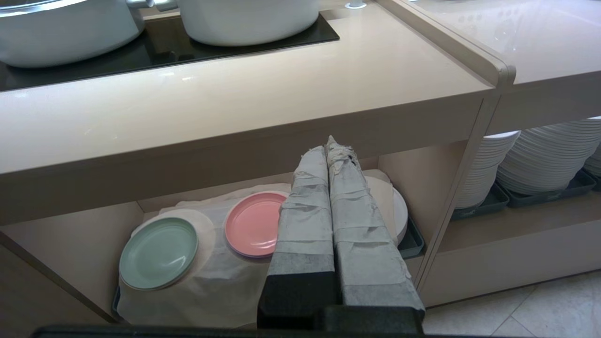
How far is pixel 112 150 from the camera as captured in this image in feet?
1.332

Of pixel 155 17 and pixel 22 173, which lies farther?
pixel 155 17

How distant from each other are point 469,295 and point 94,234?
3.795 ft

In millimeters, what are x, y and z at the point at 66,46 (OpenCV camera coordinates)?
(-476, -254, 604)

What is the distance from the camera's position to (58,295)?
0.590 m

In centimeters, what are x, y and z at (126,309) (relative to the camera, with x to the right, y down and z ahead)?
(-41.5, 32.7, 71.1)

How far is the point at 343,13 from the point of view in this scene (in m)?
0.757

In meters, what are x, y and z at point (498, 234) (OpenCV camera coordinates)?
(0.544, 0.173, 0.824)

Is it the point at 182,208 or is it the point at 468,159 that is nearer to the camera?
the point at 468,159

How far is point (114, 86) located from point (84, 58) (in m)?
0.166

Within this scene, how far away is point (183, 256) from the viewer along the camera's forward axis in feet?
2.441

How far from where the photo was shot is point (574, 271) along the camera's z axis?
1059 millimetres

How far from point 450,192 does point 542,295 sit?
825 mm

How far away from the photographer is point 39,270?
0.539m

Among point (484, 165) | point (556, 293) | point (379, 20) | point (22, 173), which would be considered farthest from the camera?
point (556, 293)

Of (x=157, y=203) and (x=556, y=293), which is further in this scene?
(x=556, y=293)

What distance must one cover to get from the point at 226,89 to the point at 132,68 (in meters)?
0.243

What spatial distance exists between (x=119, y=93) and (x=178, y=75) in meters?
0.104

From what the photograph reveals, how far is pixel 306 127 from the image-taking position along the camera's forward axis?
42.8cm

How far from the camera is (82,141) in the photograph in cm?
42.9

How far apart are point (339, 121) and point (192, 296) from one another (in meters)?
0.552

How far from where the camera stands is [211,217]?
84.5cm

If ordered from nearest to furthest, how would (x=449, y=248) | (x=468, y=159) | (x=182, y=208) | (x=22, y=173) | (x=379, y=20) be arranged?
(x=22, y=173), (x=468, y=159), (x=379, y=20), (x=449, y=248), (x=182, y=208)
